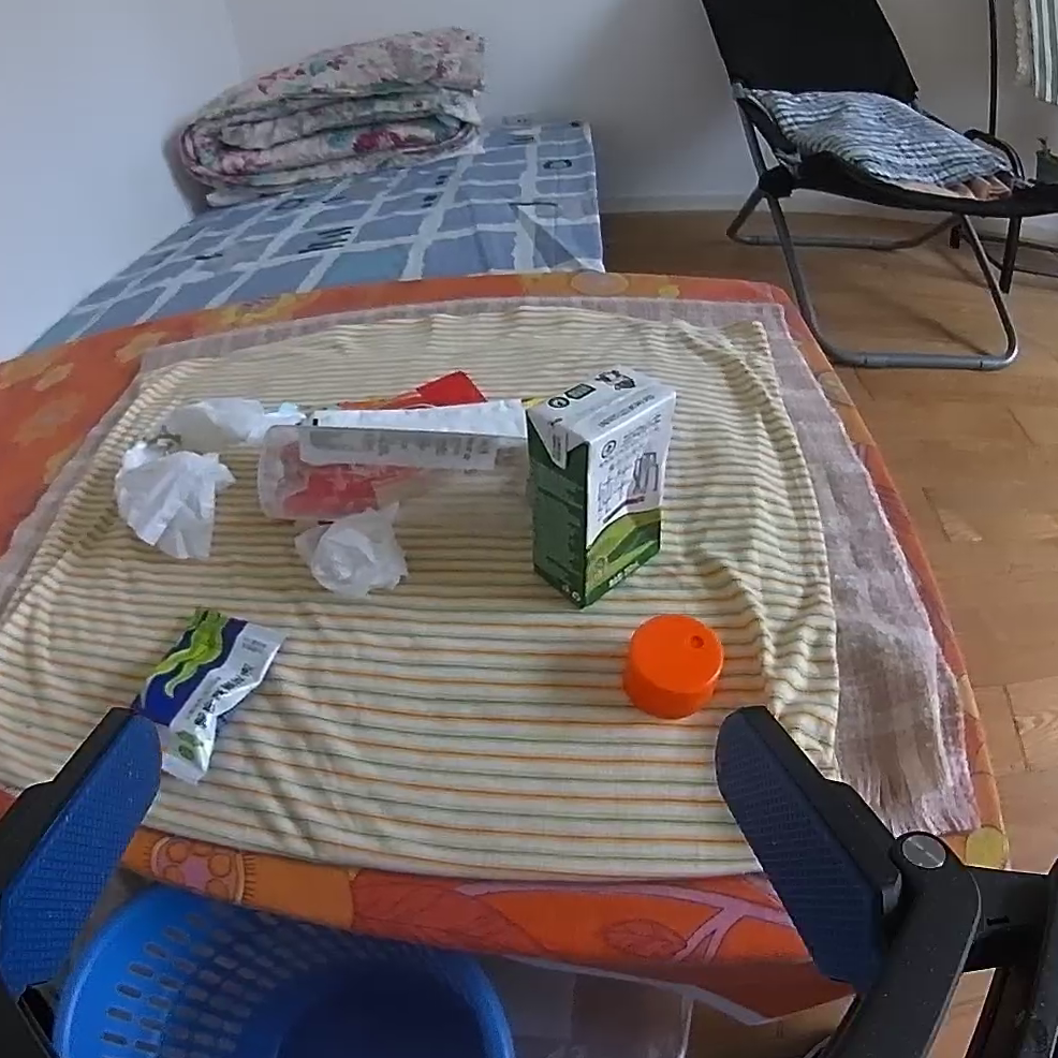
<question>Can you confirm whether the crumpled tissue is narrower than 10 cm?</question>
<answer>yes</answer>
<question>The blue basket near (x=282, y=1042) is the goal; which way does the orange cap near (x=671, y=666) move relative to the camera: farther or closer?</question>
<answer>farther</answer>
<question>Left or right: which way does the green carton near (x=599, y=489) travel to reach the crumpled tissue in this shot?</question>
<answer>left</answer>
<question>Relative to the green carton near (x=599, y=489), is the blue-green snack packet on the left or the right in the image?</question>
<answer>left</answer>
<question>The orange cap near (x=671, y=666) stays put; if you carried the blue basket near (x=282, y=1042) there, would you move it right or left across the image?</question>
<answer>right</answer>
